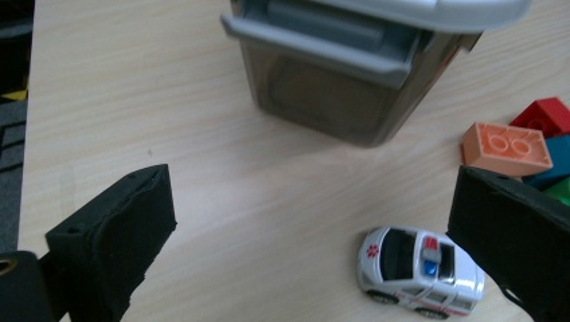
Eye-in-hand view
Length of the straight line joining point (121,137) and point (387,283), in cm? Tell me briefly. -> approx 21.8 centimetres
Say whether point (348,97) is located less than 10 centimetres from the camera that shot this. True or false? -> false
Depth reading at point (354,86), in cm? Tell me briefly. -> I'd estimate 17.6 centimetres.
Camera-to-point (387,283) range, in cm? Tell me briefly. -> It's 15.5 centimetres away.
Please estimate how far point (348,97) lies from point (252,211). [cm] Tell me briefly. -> About 10.0 centimetres apart.
